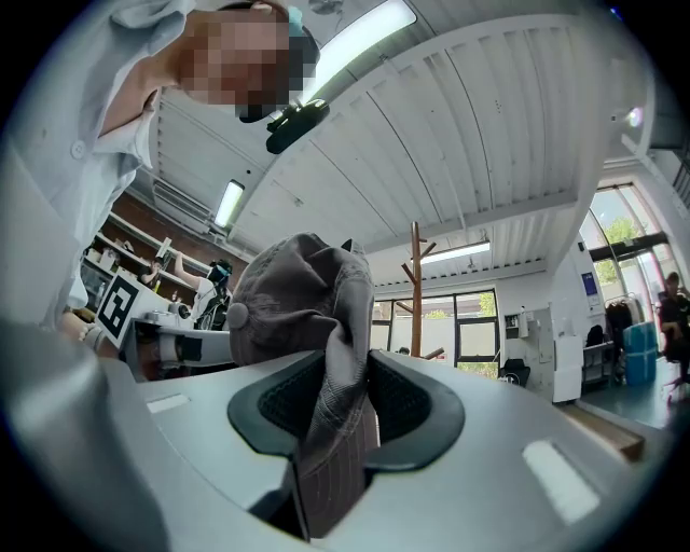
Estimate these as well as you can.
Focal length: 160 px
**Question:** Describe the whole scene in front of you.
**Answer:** A grey cap sits between the dark pads of a gripper in a bright indoor workspace with a white ridged ceiling and long ceiling lights. A person in a light-coloured shirt, with their face blurred, stands close by on the left, and other people are visible farther back. In the background there are shelves, a wooden coat stand, windows and a blue object near the right side.

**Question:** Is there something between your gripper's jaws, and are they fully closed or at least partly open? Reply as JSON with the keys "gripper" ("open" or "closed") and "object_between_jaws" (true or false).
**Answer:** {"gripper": "open", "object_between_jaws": true}

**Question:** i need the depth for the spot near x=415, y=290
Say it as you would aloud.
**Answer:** Fifty-eight centimetres.

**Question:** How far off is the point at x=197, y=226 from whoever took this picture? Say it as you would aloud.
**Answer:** Two hundred seventy-two centimetres.

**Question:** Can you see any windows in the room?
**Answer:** Yes, there are windows in the background with greenery visible outside.

